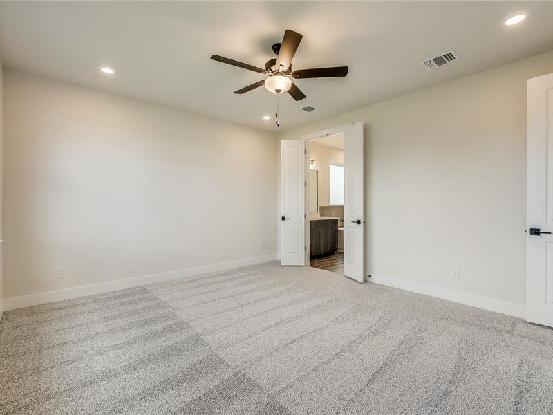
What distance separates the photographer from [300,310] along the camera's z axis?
295cm

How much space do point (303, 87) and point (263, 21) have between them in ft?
4.45

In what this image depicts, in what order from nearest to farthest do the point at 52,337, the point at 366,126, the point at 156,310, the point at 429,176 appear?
the point at 52,337 < the point at 156,310 < the point at 429,176 < the point at 366,126

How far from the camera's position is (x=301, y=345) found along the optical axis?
2.23 meters

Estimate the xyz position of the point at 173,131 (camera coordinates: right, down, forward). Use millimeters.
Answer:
(-1731, -1276, 4228)

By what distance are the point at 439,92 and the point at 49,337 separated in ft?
17.1

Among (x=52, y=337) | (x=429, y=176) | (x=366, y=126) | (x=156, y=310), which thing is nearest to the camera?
(x=52, y=337)

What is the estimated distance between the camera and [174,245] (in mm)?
4240

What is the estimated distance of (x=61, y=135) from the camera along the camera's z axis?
10.6 ft

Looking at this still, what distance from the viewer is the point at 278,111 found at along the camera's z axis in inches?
173

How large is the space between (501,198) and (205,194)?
13.9 feet

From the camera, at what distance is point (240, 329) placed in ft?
8.24

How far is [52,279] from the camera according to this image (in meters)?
3.19

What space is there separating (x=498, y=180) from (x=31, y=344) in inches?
199

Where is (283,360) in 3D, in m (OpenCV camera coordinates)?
(0.05, 1.22, 2.02)

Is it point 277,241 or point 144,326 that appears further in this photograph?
point 277,241

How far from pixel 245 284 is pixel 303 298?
1006 millimetres

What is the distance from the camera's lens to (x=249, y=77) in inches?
124

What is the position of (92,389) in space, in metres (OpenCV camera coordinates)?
(-1.25, 1.23, 1.70)

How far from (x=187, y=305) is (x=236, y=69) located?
2.90 metres

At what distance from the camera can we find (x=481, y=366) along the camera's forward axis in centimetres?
196

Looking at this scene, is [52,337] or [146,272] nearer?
[52,337]

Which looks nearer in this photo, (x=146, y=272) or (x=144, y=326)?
(x=144, y=326)
